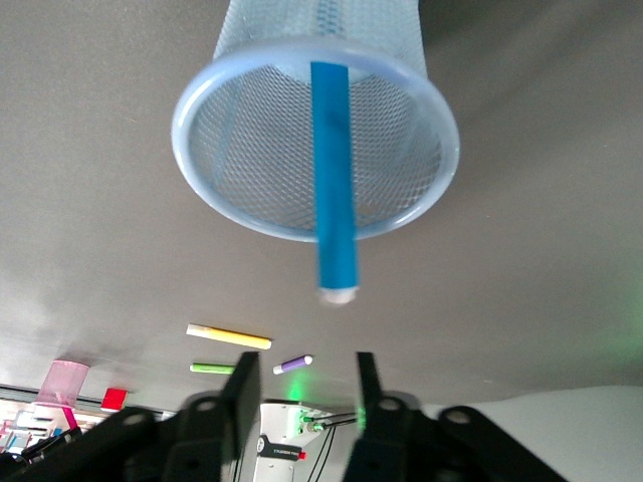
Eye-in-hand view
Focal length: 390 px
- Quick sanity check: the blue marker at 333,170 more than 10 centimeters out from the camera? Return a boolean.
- True
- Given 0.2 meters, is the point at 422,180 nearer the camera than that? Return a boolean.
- True
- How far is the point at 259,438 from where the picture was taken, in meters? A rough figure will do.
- The depth is 1.12 meters.
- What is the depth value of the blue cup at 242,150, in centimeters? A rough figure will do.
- 16 centimeters, roughly.
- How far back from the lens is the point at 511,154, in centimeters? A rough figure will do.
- 25 centimeters, roughly.
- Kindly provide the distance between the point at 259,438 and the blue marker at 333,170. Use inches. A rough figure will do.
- roughly 46 inches
